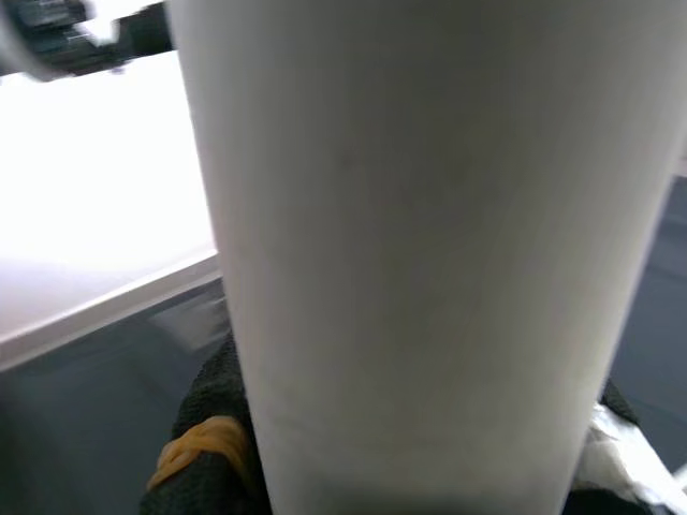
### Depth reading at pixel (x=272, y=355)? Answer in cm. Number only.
5.9

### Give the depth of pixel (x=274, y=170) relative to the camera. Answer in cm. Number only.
4.8

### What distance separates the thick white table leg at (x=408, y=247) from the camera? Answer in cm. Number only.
4.6

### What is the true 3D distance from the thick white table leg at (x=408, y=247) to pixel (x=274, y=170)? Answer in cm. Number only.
1.7

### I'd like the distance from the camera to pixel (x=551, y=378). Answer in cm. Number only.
5.5

